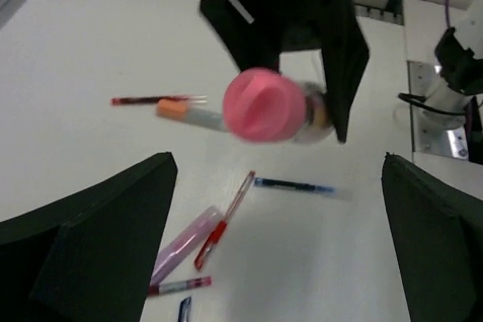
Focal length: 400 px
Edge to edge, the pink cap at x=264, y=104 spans 5 centimeters.
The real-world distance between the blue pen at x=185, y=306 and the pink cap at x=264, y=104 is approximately 34 centimeters.
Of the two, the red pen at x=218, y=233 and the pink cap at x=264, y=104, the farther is the red pen.
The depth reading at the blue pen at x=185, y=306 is 45 centimeters.
